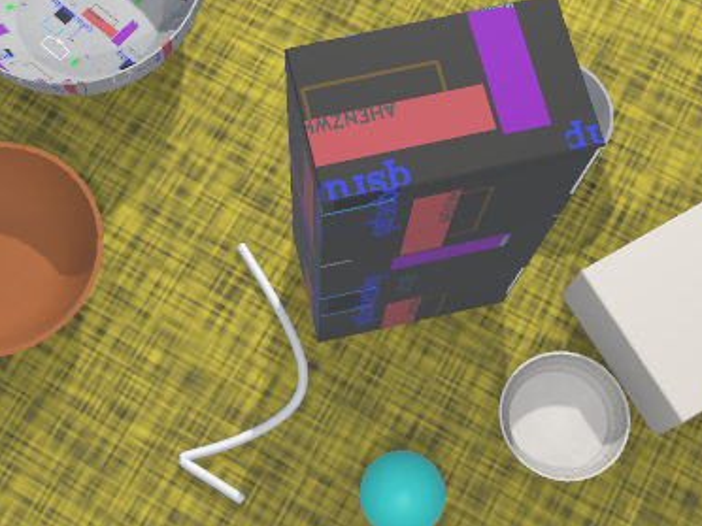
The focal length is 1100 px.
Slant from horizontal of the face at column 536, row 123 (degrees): 0
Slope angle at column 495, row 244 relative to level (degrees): 90
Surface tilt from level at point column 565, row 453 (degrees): 0
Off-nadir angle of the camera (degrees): 17
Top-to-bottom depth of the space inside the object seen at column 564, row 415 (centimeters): 1.6
